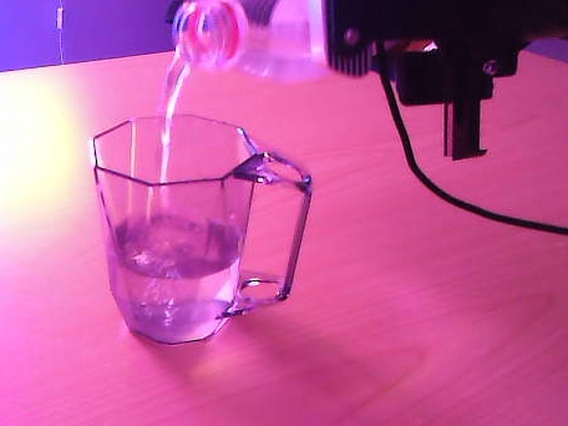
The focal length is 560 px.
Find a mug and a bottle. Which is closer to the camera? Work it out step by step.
Mug: pixel (176, 183), depth ≈ 24.0 cm
Bottle: pixel (254, 30), depth ≈ 28.5 cm
Depths: 24.0 < 28.5
Closer to the camera: mug
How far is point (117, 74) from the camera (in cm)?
69.6
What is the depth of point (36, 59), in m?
1.892
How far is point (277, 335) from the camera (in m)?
0.316
